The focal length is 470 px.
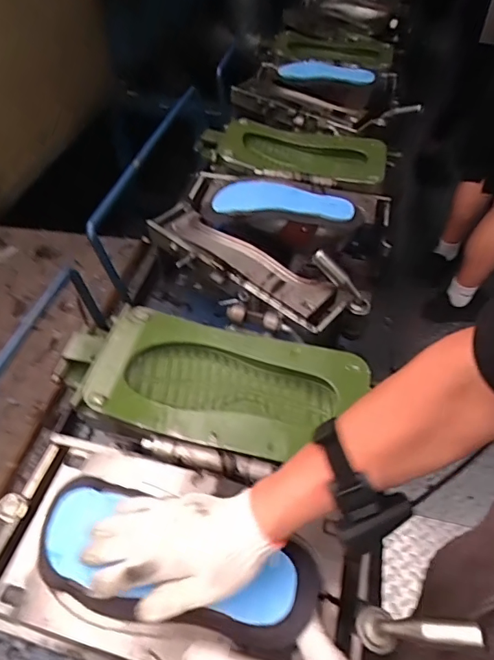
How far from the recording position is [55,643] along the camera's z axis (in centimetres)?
42.7

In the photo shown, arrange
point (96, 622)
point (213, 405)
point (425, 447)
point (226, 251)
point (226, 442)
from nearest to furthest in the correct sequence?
point (425, 447), point (96, 622), point (226, 442), point (213, 405), point (226, 251)

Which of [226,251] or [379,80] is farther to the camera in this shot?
[379,80]

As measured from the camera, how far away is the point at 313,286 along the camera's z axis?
73.3 centimetres

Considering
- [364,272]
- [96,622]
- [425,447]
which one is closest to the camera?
[425,447]

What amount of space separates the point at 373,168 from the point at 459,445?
2.635ft

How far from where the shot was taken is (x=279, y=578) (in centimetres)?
44.1

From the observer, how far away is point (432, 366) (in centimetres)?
36.3

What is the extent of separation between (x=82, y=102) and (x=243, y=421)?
1383 mm

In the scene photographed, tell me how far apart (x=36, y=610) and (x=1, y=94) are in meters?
1.261

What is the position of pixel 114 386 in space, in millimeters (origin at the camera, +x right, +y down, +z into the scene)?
(-163, 69, 576)

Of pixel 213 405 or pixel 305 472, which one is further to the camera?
pixel 213 405

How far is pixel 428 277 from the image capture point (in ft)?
6.210

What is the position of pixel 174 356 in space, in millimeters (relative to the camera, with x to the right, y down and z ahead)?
(-100, 36, 646)

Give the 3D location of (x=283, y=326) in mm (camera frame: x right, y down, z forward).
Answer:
(52, -5, 659)

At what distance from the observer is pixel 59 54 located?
4.307ft

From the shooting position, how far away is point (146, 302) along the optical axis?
0.920 meters

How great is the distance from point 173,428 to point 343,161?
0.747m

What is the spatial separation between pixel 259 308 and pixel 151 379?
0.663 ft

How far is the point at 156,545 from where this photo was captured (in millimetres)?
412

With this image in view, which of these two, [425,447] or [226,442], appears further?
[226,442]

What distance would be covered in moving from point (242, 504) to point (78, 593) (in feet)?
0.576

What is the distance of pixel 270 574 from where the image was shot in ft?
1.448
